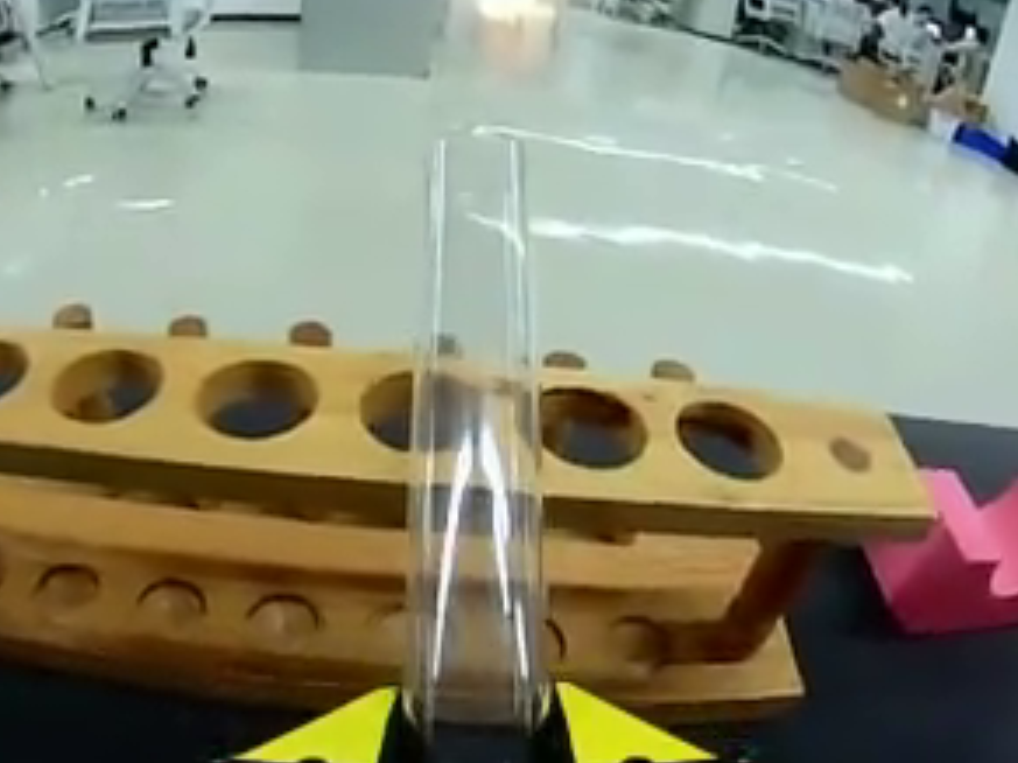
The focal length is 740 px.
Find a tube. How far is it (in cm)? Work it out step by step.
Pixel: (477, 680)
Endpoints: (407, 708), (547, 706)
Size in pixels = sqrt((547 - 407)^2 + (708 - 706)^2) = 140 px
Actual size ≈ 2.0 cm
Depth = focal length * actual size / size in pixels = 740 * 2.0 / 140 = 10.6 cm
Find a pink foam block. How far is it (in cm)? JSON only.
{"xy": [949, 589], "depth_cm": 19.6}
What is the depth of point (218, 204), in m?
2.116
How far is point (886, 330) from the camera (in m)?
2.260
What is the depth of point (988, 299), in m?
2.706
